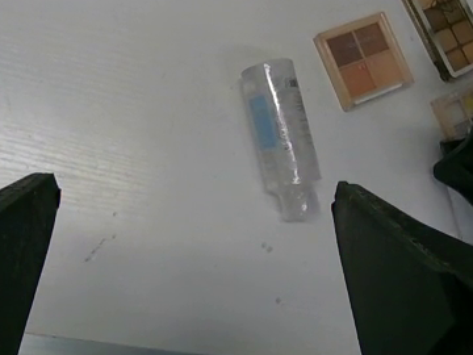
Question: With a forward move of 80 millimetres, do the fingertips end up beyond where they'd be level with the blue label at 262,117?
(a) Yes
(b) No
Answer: b

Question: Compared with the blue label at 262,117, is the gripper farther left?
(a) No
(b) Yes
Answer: b

